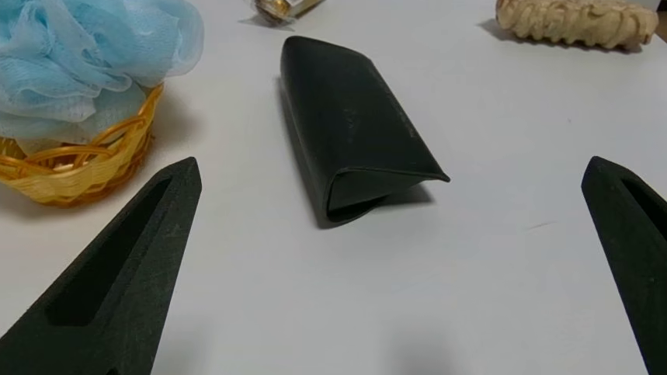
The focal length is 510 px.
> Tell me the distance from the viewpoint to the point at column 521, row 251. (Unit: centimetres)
26.8 cm.
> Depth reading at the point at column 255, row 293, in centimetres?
24.2 cm.
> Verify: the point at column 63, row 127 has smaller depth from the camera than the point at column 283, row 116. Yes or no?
Yes.
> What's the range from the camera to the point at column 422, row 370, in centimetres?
21.1 cm.
